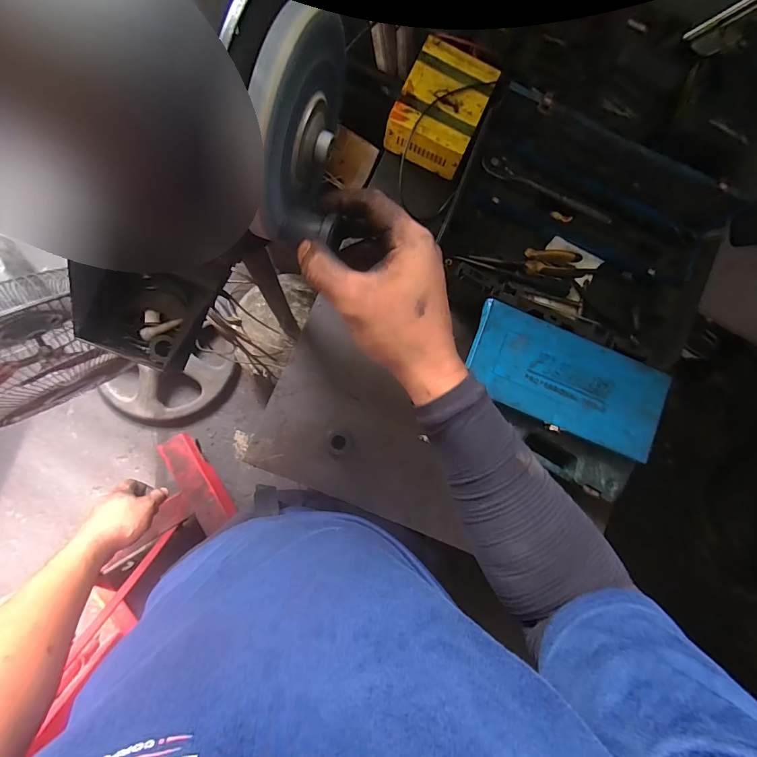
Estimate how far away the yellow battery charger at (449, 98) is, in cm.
67.3
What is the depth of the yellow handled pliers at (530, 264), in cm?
67.3
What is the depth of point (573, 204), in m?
0.652
